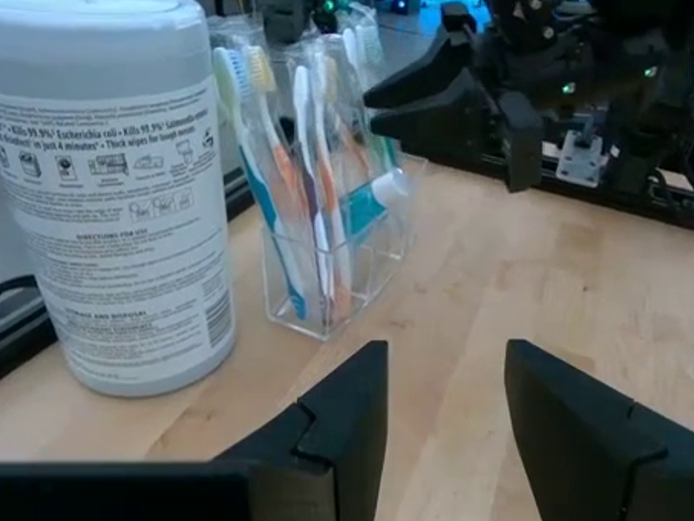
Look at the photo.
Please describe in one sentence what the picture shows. The picture shows a wooden work surface with a white canister and a clear holder of wrapped toothbrushes and a teal tube, with black robot grippers in view.
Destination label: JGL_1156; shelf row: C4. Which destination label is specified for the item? The specified destination label is JGL_1156.
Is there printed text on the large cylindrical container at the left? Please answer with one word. Yes
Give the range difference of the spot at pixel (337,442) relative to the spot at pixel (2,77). -5.7 in
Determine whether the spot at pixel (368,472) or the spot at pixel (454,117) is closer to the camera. the spot at pixel (368,472)
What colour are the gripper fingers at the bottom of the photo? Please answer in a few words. They are black.
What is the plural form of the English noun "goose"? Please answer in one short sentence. The plural form of "goose" is "geese".
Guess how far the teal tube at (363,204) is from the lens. 14.2 in
